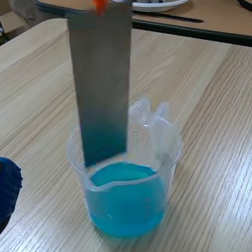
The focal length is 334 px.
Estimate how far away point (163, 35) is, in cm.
64.6
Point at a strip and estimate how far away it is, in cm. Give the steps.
Pixel: (100, 83)
Opposite edges: (74, 84), (129, 77)
Span in pixels = sqrt((129 - 74)^2 + (84 - 77)^2) = 55 px
True span: about 3.7 cm
Distance from the camera = focal length * true span / span in pixels = 334 * 3.7 / 55 = 22.5 cm
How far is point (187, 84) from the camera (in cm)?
50.2
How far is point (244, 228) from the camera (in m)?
0.307
